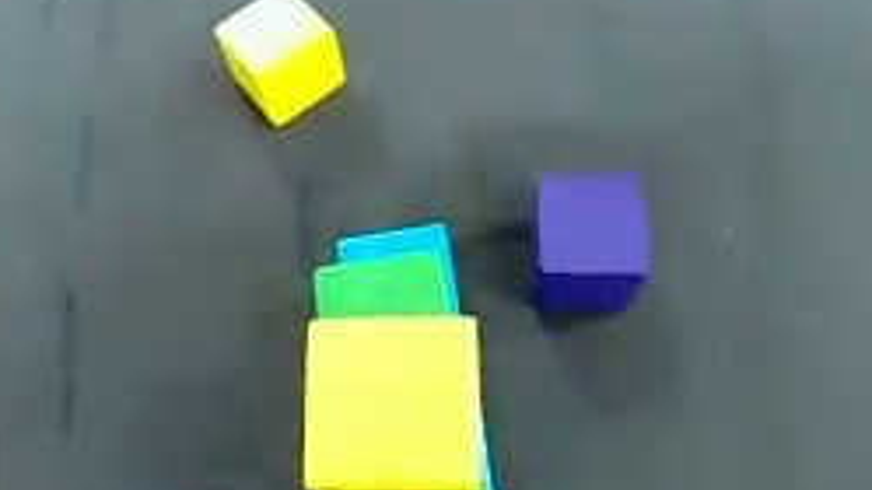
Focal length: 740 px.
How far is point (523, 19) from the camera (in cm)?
25.8
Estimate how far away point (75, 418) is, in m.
0.219
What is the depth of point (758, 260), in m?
0.226
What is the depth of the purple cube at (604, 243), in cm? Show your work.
Actual span: about 3.1 cm
Edge pixels: (537, 243), (649, 243)
Span in pixels = 649 - 537 = 112 px
Depth = focal length * actual span / span in pixels = 740 * 3.1 / 112 = 20.5 cm
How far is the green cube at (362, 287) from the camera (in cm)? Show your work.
Actual span: about 2.9 cm
Edge pixels: (312, 291), (442, 283)
Span in pixels = sqrt((442 - 312)^2 + (291 - 283)^2) = 130 px
Depth = focal length * actual span / span in pixels = 740 * 2.9 / 130 = 16.5 cm
